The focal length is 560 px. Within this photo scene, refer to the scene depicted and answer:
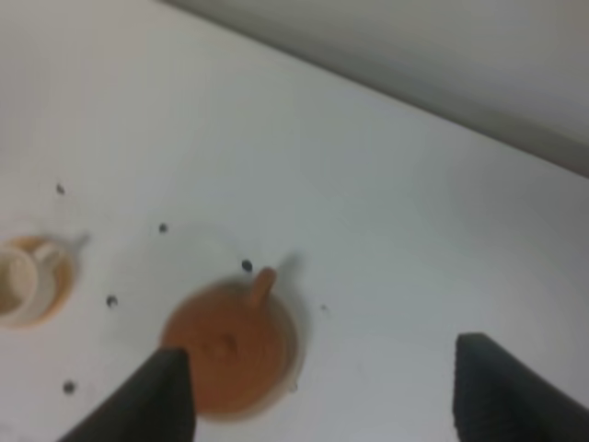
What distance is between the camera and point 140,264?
460 millimetres

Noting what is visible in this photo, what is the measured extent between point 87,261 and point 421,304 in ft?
0.900

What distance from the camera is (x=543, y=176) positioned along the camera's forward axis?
495mm

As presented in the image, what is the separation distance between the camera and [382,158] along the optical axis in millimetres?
493

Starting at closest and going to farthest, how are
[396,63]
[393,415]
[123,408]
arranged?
[123,408] < [393,415] < [396,63]

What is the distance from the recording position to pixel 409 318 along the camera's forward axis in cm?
45.9

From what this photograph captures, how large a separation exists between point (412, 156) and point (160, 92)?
0.752 ft

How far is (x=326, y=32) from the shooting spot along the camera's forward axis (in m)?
0.530

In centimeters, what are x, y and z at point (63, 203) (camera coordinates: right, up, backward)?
(-19.3, 1.6, -47.0)

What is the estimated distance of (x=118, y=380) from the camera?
1.437 feet

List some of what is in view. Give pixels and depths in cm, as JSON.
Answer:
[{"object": "teapot", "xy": [231, 344], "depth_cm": 38.4}]

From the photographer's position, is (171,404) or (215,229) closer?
(171,404)

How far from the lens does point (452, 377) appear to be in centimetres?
45.0

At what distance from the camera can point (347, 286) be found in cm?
46.3

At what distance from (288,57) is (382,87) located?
0.383ft

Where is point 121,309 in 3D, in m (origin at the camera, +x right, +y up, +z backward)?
(-0.140, -0.070, -0.451)

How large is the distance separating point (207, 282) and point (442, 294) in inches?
7.62
